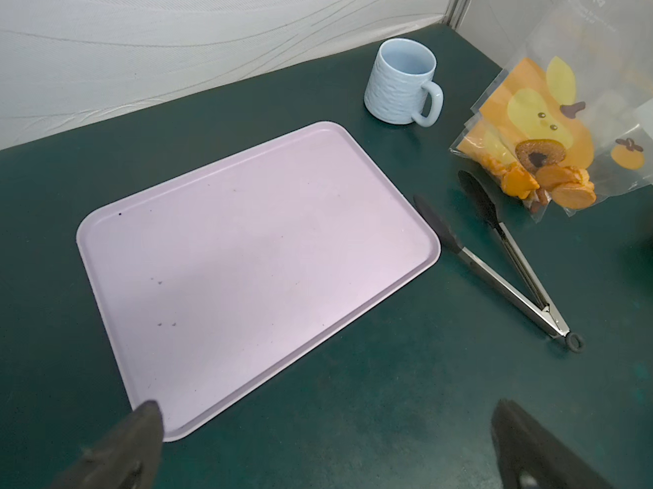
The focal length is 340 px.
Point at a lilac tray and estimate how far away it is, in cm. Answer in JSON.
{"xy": [240, 259], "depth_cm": 40.1}
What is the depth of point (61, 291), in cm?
36.1
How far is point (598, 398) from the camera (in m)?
0.367
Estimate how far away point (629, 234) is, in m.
0.494
